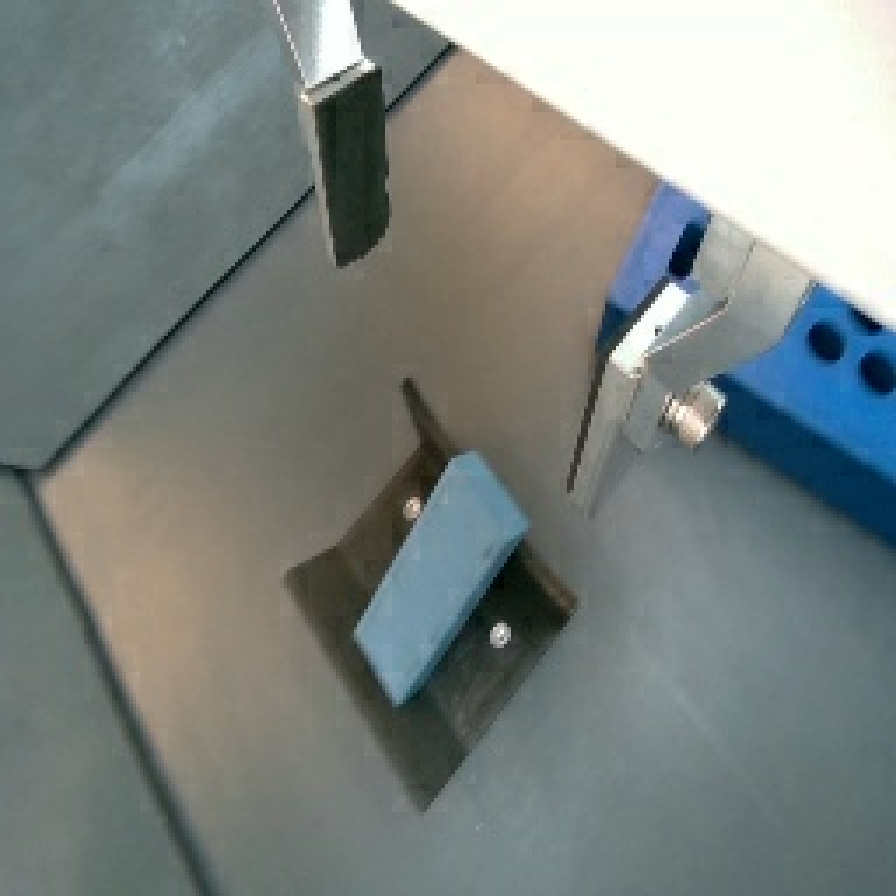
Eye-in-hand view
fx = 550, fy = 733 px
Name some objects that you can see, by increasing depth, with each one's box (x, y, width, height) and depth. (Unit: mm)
1. blue plastic block with holes: [354, 452, 174, 255], 254 mm
2. blue plastic block with holes: [602, 186, 294, 356], 276 mm
3. dark metal tray: [287, 382, 291, 426], 314 mm

